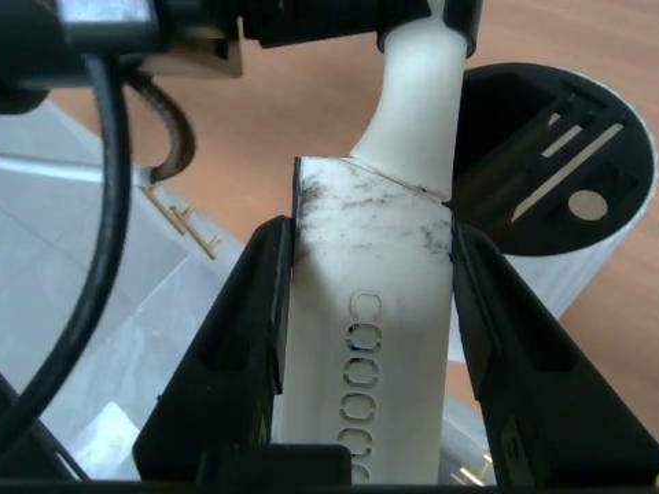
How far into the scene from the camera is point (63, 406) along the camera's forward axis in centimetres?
126.2

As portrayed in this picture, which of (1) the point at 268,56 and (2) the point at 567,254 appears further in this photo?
(1) the point at 268,56

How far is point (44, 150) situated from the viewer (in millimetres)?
1026

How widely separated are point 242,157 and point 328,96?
5.47 inches

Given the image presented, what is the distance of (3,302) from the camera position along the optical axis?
106.0cm

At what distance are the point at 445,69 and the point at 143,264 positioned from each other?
130.5 cm

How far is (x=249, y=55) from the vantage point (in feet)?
2.16

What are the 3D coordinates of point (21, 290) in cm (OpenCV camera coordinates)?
(-73.4, 10.3, 107.4)

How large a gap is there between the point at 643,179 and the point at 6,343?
133.6 centimetres

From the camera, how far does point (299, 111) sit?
0.58m

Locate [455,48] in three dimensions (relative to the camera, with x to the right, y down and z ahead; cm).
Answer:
(3.9, -6.2, 13.9)

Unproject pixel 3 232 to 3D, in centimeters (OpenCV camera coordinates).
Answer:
(-70.6, -3.1, 97.7)

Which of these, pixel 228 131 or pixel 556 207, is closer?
pixel 556 207

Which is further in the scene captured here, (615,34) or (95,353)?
(95,353)

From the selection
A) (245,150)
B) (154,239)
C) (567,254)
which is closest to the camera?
(567,254)

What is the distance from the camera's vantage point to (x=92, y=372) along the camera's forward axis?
129.9cm

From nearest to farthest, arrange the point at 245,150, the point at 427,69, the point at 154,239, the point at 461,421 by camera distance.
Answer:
the point at 427,69, the point at 461,421, the point at 245,150, the point at 154,239

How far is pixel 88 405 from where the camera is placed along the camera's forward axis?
49.52 inches

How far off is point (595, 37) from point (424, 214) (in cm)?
59.5

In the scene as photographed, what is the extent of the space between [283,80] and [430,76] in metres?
0.52

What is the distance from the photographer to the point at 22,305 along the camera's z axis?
109.7cm

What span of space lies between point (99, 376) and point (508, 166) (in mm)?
1356

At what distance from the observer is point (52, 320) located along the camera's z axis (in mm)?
1173
